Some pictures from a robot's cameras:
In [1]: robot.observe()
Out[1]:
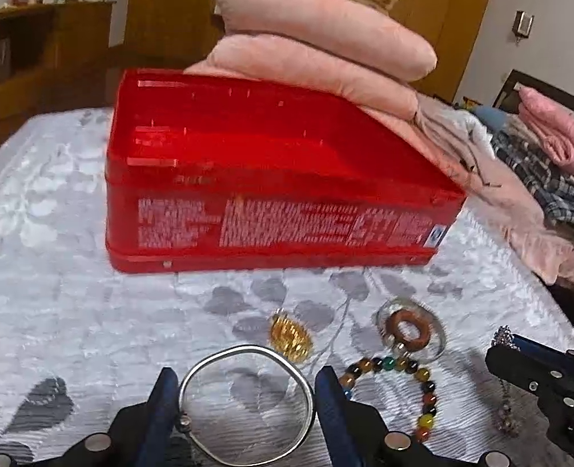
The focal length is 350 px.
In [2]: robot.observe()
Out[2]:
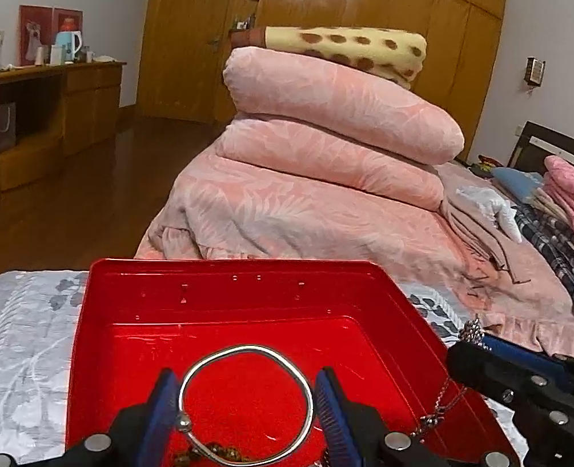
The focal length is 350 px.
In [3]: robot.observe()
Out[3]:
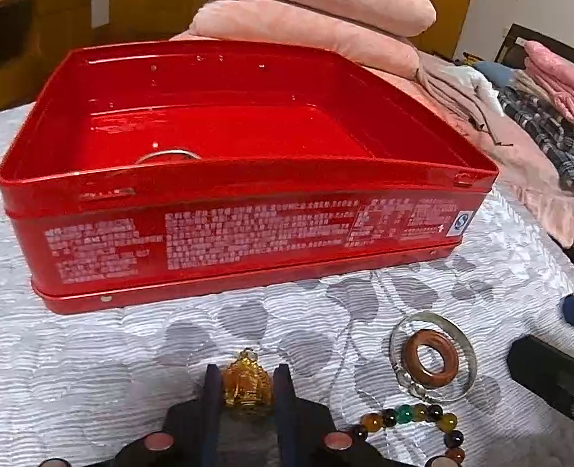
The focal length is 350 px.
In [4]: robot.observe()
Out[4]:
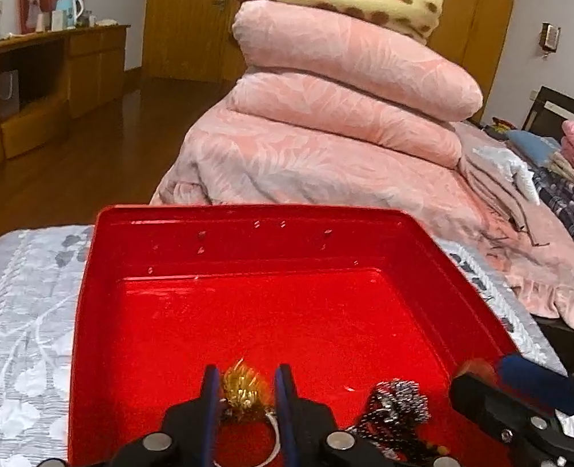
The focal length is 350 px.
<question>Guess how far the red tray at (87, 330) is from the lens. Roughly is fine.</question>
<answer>0.14 metres</answer>
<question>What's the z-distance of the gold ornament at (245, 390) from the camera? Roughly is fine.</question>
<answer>0.12 metres</answer>
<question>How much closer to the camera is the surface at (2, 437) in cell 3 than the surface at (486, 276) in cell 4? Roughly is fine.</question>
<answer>0.30 metres</answer>
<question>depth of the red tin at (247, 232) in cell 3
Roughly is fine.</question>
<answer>0.14 metres</answer>
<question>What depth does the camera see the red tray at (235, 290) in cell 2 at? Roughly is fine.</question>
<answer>0.29 metres</answer>
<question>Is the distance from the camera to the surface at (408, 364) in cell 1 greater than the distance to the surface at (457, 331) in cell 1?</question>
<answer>no</answer>
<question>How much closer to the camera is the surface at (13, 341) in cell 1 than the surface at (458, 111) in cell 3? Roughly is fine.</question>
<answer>0.68 metres</answer>
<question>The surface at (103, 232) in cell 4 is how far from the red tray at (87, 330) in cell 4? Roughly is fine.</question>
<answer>0.08 metres</answer>
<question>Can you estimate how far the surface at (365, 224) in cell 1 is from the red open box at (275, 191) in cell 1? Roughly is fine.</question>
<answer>0.07 metres</answer>
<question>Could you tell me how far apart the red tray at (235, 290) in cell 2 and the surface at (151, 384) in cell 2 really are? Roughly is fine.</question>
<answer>0.10 metres</answer>
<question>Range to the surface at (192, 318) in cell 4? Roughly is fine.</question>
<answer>0.24 metres</answer>
